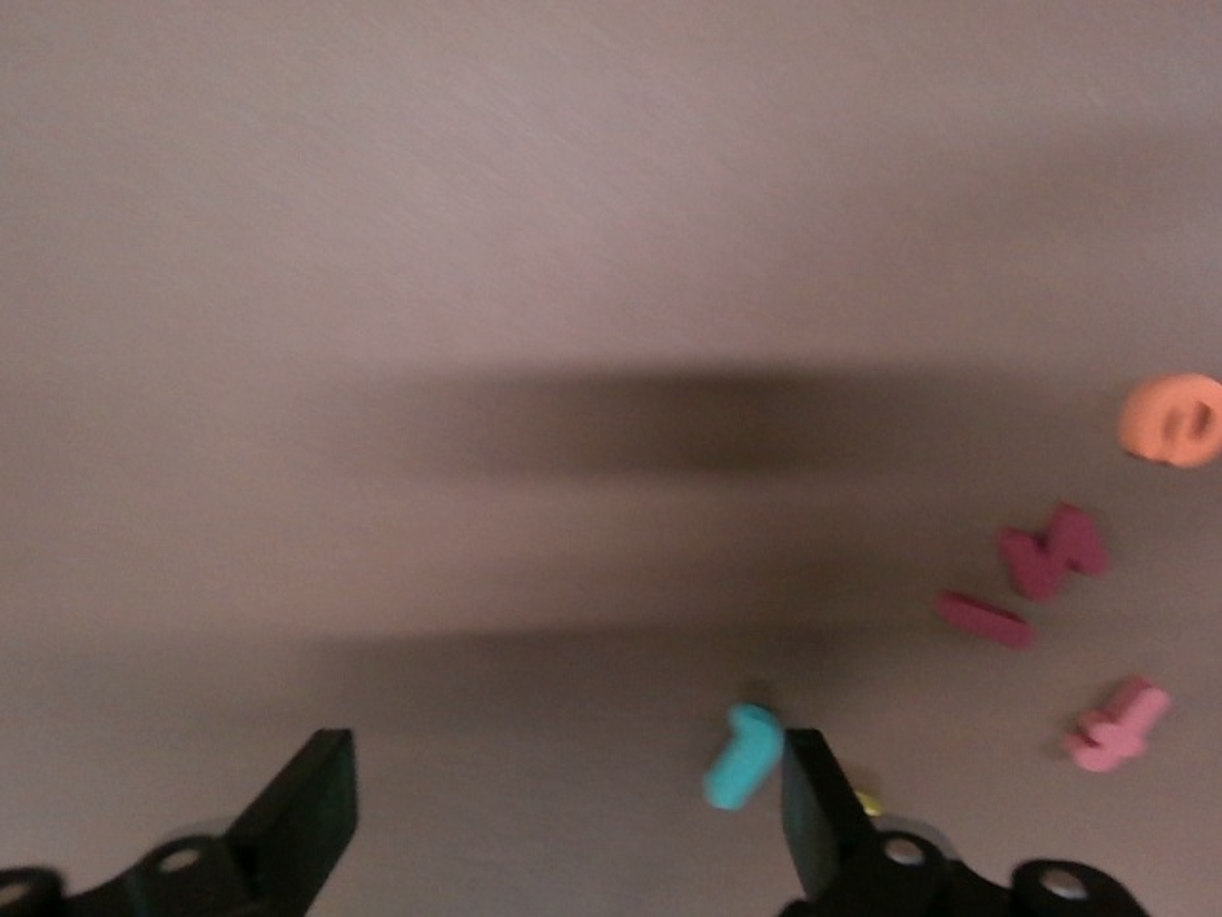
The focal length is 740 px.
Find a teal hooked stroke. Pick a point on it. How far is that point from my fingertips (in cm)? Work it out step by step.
Where the fingertips would meet: pixel (570, 746), depth ~ 16.4 cm
Teal hooked stroke: pixel (743, 759), depth ~ 22.9 cm
Ahead = object depth - fingertip depth = 22.9 - 16.4 = 6.5 cm
Right of the fingertips ~ 5.0 cm
Down from the fingertips ~ 2.9 cm
Distance = sqrt(ahead**2 + right**2 + down**2) = sqrt(6.5**2 + 5.0**2 + 2.9**2) = 8.7 cm
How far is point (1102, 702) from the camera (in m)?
0.232
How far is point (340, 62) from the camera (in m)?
0.183
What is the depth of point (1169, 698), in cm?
23.3
